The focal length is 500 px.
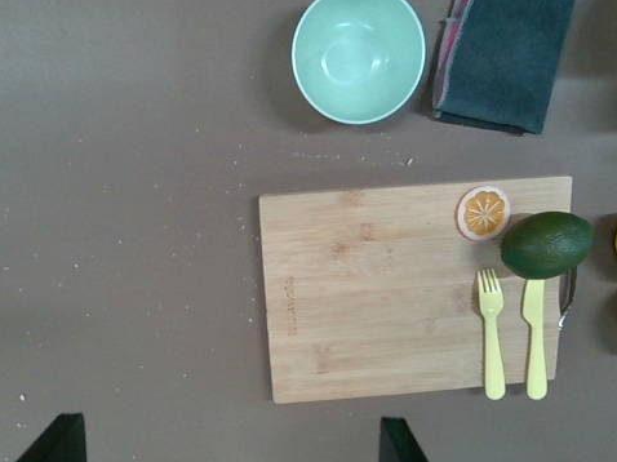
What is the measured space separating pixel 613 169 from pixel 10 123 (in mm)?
626

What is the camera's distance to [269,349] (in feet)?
1.777

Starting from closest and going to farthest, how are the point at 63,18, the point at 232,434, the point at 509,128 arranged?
the point at 63,18, the point at 509,128, the point at 232,434

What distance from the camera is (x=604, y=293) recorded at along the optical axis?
0.588m

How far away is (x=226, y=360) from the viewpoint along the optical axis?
21.82 inches

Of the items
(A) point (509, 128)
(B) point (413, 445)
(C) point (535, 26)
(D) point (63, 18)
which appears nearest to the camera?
(B) point (413, 445)

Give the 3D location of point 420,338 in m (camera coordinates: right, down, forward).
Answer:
(0.123, 0.119, 0.559)

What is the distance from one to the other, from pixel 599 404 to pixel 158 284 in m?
0.542

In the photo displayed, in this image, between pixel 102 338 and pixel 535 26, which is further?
pixel 102 338

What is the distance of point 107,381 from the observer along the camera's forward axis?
54.4 centimetres

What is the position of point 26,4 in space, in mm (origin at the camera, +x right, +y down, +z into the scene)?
(-267, -215, 457)

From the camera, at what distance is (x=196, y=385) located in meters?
0.557

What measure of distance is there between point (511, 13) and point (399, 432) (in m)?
0.474

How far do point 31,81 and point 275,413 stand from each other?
44.0cm

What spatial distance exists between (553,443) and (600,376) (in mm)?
101

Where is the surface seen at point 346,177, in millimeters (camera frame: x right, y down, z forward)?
(39, -55, 526)

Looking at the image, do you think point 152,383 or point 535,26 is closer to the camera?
point 535,26

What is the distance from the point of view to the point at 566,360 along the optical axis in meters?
0.601

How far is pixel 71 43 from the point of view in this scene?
468 millimetres

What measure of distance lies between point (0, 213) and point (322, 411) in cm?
41.5

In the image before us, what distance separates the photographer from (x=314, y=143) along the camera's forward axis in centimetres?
51.5

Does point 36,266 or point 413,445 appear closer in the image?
point 413,445

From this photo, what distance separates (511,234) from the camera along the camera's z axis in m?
0.516
